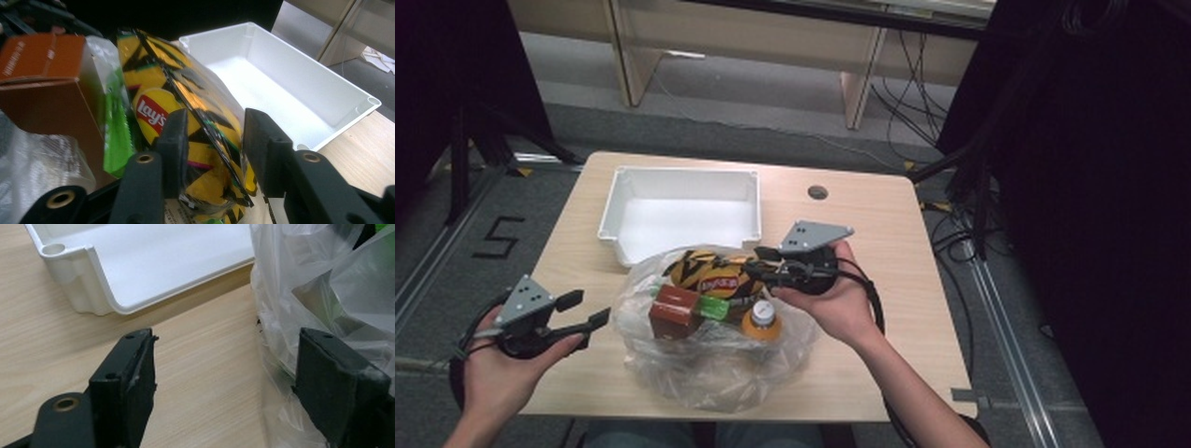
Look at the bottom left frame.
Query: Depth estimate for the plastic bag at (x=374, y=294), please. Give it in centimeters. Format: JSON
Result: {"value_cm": 13.5}
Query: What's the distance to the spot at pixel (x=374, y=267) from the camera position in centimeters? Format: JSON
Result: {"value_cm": 13.2}
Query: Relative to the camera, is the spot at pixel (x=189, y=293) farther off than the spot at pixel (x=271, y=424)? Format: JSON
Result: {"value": true}
